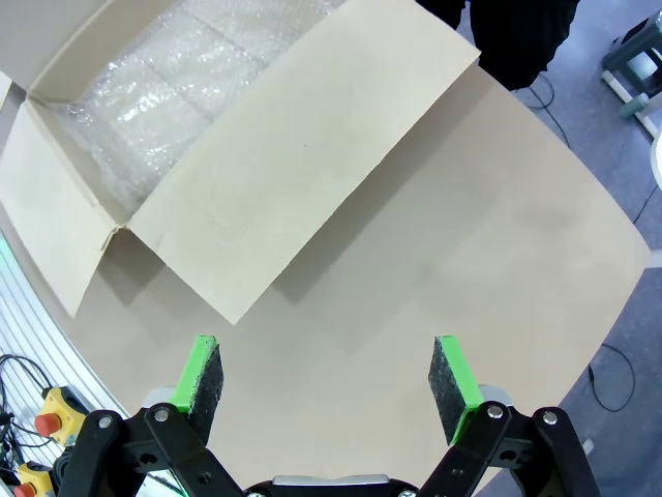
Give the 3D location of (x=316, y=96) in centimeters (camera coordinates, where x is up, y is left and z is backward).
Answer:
(14.0, 1.4, -31.0)

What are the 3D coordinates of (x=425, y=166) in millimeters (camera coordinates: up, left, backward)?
(96, -102, -387)

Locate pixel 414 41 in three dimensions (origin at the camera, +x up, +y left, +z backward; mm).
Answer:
(205, -80, -313)

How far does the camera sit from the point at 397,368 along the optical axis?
0.374 m

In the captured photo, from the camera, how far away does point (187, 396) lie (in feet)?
0.330

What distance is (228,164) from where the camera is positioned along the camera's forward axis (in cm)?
30.7

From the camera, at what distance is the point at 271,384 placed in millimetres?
378

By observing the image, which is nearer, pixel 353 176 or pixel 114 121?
pixel 353 176

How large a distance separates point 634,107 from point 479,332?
1.525 meters

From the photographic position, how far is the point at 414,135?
15.34 inches

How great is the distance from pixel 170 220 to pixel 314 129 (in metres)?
0.149

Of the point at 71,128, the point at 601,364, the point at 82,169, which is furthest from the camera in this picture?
the point at 601,364

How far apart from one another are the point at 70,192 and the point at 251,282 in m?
0.203

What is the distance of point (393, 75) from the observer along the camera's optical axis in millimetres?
314

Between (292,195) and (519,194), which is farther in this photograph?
(519,194)

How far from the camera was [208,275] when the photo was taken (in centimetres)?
31.2

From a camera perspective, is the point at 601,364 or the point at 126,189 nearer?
the point at 126,189

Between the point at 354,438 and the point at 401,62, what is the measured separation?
1.262ft

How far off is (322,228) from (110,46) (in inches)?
14.76

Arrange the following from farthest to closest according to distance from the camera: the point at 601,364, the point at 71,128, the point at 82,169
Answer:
the point at 601,364
the point at 71,128
the point at 82,169

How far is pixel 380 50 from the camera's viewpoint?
1.022ft

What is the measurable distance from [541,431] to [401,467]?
339 millimetres

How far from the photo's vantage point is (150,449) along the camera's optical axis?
0.086 meters
